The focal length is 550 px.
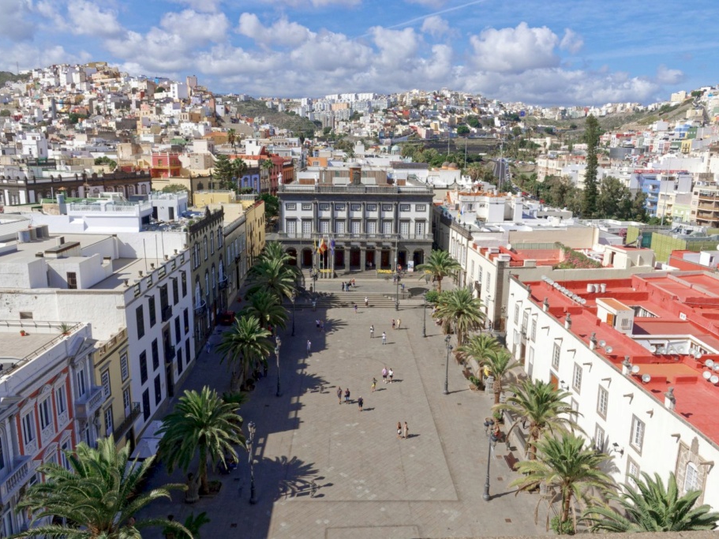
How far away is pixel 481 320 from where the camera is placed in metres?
42.2

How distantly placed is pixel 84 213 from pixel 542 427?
33.2 m

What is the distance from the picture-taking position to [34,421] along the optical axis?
19441 millimetres

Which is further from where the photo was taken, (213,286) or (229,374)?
(213,286)

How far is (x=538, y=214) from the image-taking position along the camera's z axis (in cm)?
6811

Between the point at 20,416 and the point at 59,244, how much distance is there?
17.3 m

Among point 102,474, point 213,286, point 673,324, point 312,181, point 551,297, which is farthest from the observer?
point 312,181

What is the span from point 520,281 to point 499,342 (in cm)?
649

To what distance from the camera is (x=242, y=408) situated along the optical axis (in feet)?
113

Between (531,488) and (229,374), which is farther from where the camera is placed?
(229,374)

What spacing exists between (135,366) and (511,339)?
2704cm

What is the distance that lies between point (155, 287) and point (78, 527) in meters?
14.2

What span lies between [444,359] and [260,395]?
49.7 ft

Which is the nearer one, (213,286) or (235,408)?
(235,408)

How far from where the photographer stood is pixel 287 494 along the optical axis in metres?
25.9

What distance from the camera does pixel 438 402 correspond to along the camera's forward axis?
117ft

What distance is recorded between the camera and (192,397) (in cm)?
2507

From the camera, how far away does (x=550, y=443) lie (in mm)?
22008

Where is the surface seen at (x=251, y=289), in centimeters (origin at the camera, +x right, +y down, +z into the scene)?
(-917, 167, 4620)

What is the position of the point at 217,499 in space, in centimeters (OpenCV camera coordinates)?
(-667, 1082, 2559)

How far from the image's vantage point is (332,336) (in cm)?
4833

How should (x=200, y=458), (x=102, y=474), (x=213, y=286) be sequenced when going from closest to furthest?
(x=102, y=474), (x=200, y=458), (x=213, y=286)

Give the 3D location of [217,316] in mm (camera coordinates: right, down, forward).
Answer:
(-12873, 4217, 49373)
